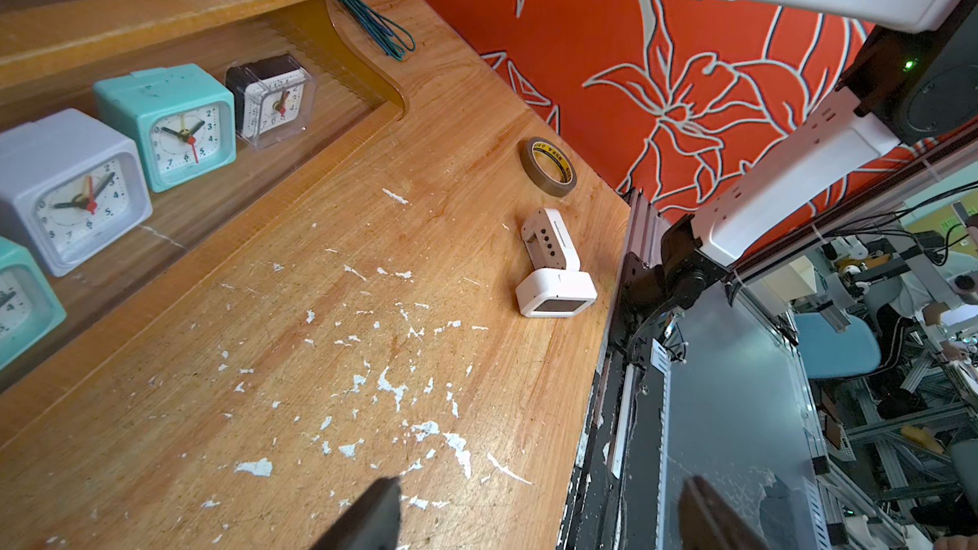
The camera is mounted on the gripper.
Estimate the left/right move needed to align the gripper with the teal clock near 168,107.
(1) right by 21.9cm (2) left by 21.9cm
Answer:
2
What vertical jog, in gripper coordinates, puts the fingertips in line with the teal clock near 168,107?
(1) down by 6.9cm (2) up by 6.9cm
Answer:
2
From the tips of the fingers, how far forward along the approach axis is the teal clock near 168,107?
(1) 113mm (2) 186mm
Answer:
2
